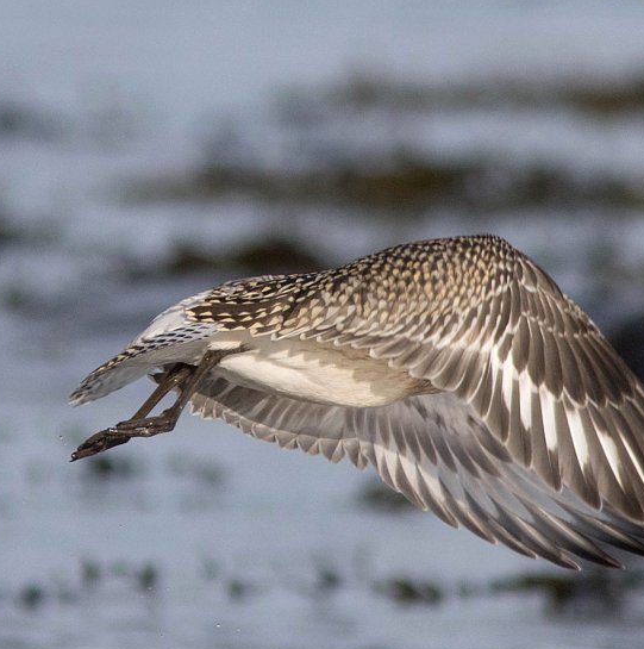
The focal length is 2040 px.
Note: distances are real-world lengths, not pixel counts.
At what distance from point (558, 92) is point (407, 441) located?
12.8m

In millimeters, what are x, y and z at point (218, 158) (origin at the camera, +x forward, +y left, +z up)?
(16129, 818, 1307)

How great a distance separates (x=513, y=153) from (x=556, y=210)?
63.2 inches

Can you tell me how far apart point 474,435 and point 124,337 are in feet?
19.1

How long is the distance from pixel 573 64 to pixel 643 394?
13.8m

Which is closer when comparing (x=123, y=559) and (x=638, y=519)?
(x=638, y=519)

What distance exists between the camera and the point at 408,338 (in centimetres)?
566

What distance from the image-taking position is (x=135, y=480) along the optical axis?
905cm

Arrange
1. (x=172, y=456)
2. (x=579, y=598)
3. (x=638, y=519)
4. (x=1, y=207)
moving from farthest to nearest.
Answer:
1. (x=1, y=207)
2. (x=172, y=456)
3. (x=579, y=598)
4. (x=638, y=519)

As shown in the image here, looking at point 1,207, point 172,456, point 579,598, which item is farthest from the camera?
point 1,207

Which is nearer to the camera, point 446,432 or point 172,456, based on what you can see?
point 446,432

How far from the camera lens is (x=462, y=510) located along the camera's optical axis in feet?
19.7

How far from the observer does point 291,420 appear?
631 cm

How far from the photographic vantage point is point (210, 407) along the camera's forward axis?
6.30 meters

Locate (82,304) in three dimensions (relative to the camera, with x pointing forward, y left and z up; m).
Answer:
(12.11, 1.42, 0.12)

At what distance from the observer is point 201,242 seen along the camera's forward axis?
13722 millimetres

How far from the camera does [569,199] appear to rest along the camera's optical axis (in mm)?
15237

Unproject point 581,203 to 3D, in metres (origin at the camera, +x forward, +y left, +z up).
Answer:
(15.18, -1.93, 0.90)

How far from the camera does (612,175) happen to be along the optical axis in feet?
52.3

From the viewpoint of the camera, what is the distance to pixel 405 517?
8808 millimetres

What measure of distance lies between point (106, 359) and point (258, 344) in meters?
5.49

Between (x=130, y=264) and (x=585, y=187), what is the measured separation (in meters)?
4.24

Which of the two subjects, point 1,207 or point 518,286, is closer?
point 518,286
